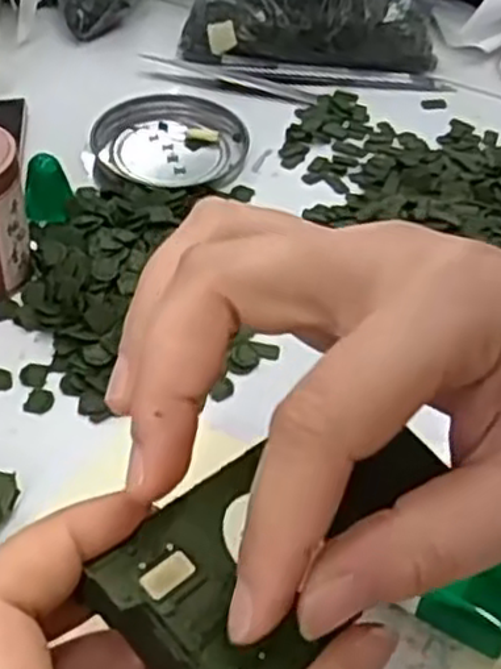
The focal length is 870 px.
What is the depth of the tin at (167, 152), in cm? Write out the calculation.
Opposite edges: (87, 140), (249, 140)
True size ≈ 8.5 cm
Apparent size = 249 - 87 = 162 px
Distance = focal length × true size / apparent size = 870 × 8.5 / 162 = 45.6 cm
